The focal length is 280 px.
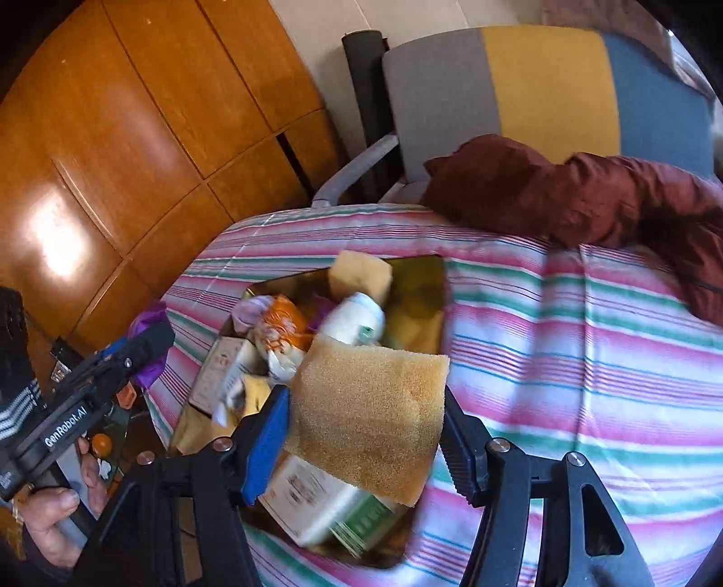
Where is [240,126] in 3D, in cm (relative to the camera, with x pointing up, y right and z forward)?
(75.5, -47.6, 83.4)

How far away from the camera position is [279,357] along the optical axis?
271 mm

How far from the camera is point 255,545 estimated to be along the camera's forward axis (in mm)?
186

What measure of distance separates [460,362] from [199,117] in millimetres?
1120

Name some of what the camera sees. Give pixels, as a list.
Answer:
- maroon jacket (588, 199)

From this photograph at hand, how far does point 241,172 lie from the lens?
91.3 cm

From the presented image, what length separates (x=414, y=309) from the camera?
0.304m

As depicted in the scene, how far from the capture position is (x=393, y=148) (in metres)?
0.905

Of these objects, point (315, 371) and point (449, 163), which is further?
point (449, 163)

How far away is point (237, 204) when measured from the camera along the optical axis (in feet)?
3.104

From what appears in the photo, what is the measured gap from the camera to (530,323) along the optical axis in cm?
24.5

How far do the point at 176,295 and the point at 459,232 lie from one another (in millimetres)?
695

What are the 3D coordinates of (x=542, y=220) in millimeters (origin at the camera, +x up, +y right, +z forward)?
(108, 203, 247)

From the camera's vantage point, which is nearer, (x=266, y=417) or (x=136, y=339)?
(x=266, y=417)

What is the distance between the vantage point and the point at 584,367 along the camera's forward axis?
0.186m

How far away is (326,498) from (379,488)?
0.093 metres

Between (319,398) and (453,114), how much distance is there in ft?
3.039

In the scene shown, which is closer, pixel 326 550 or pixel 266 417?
pixel 266 417
